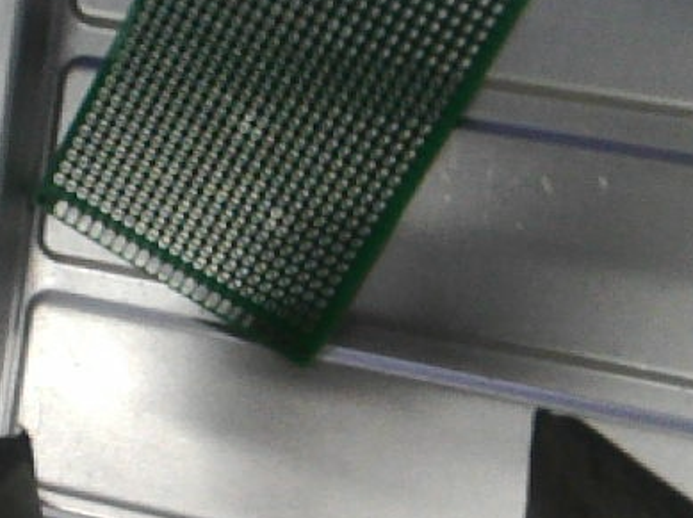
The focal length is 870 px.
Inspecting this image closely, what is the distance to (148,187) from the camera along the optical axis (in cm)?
16.0

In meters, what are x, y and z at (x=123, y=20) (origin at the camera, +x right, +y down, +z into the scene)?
(-0.041, -0.044, 0.157)

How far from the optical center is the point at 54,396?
166 millimetres

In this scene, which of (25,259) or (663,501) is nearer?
(663,501)

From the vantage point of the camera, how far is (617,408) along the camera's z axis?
15.8 centimetres

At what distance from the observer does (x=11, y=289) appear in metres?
0.163

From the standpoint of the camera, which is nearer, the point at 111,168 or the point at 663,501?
the point at 663,501

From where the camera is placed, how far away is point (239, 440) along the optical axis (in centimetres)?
16.4

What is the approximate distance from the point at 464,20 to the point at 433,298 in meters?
0.048

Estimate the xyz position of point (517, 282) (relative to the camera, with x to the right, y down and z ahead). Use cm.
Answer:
(3.0, 0.4, 15.8)

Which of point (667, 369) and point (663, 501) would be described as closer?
point (663, 501)

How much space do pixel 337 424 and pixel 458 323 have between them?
0.029 m

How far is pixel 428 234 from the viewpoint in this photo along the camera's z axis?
0.518ft

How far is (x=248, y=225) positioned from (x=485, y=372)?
0.164 feet

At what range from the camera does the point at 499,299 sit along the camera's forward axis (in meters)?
0.158

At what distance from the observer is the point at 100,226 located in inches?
6.37

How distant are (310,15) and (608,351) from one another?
0.078 meters

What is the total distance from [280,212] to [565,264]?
0.165ft

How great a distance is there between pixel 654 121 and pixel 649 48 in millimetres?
12

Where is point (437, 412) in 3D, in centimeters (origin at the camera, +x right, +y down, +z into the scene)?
(1.6, 2.8, 16.1)

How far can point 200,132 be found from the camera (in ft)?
0.518
